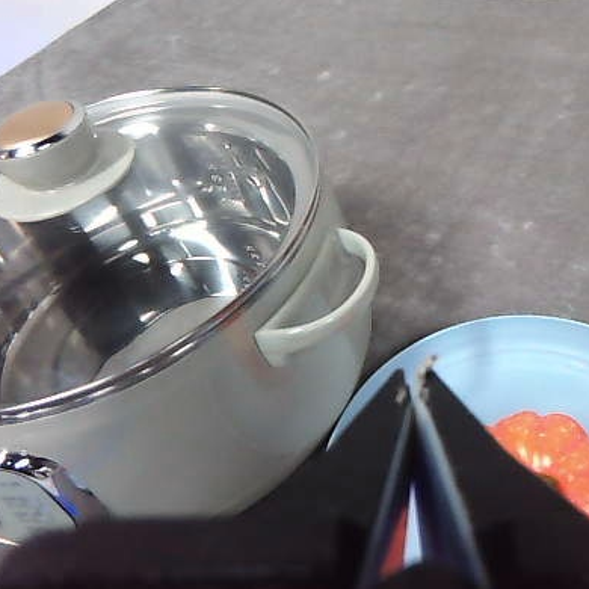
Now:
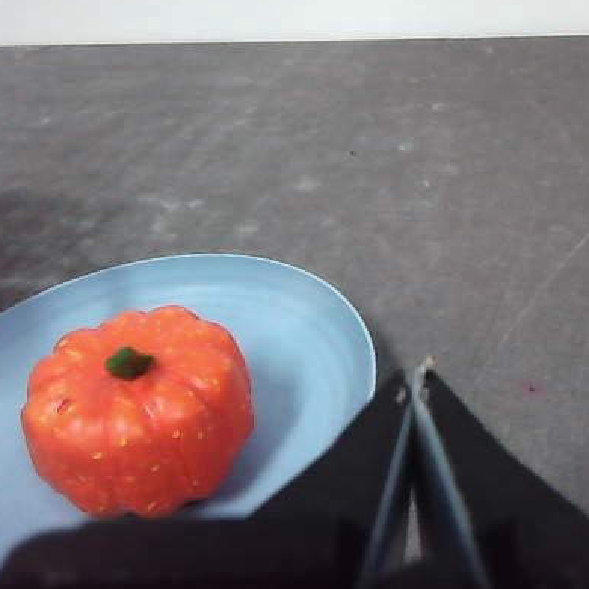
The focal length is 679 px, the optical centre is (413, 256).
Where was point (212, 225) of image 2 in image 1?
[547, 256]
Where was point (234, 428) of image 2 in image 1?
out of view
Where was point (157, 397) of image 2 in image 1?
hidden
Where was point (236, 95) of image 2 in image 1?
[553, 76]
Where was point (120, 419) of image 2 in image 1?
hidden
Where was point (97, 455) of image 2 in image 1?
hidden
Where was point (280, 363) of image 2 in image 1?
out of view
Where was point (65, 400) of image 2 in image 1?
hidden
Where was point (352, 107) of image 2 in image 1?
out of view
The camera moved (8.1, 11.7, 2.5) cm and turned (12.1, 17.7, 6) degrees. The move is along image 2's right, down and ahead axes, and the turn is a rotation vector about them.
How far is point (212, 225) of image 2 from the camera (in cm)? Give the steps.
Same point in image 1: (547, 256)
Lens distortion: small
Without the rotation = (547, 256) rotated by (-12.1, -17.7, -6) degrees = (342, 398)
Parallax in y = 398 - 225 = 173 px
Pixels from centre = 398 - 256 = 142 px
Depth = (focal length * move down - pixels from centre * move ahead) / parallax = (679 * 11.7 - 142 * 2.5) / 173 = (7944.3 - 355) / 173 = 7589.3 / 173 = 43.9 cm
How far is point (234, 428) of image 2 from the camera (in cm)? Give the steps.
Same point in image 1: out of view, so can't triangulate
Estimated depth: about 25.3 cm
